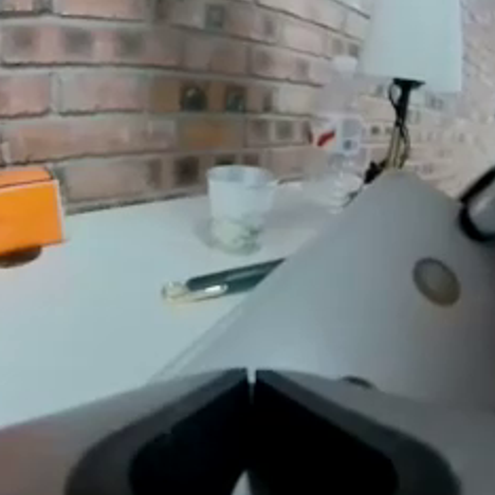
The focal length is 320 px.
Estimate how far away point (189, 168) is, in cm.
50.7
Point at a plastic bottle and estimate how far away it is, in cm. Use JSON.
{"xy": [337, 125], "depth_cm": 38.4}
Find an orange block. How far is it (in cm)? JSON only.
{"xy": [3, 212], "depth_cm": 28.1}
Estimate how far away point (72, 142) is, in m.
0.388
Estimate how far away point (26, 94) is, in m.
0.333
